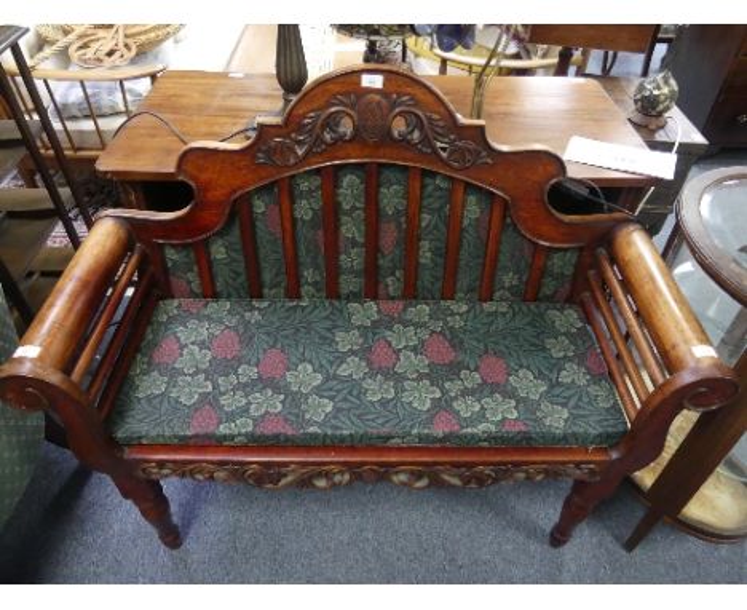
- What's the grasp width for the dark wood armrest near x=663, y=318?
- 0.12 m
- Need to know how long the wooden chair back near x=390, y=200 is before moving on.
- 1.04 m
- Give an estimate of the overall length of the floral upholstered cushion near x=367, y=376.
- 0.98 m
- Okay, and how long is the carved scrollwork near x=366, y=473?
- 0.91 m
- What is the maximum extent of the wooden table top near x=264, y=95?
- 1.23 m
